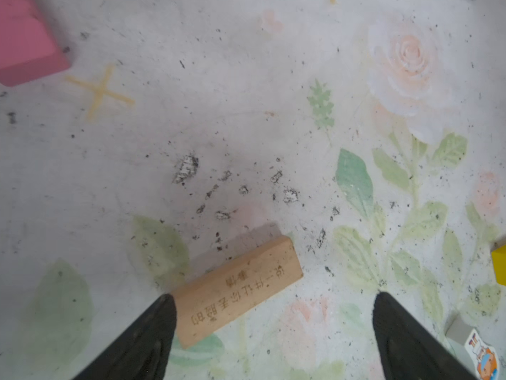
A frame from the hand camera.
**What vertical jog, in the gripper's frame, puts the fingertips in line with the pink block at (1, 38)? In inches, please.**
Target offset 3.5 in up.

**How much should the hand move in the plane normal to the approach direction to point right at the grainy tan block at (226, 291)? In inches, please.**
It's 1.0 in left and 1.1 in down in the gripper's frame.

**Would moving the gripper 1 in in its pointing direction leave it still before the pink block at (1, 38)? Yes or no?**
Yes.

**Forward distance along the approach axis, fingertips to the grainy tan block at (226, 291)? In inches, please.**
1.2 in more.

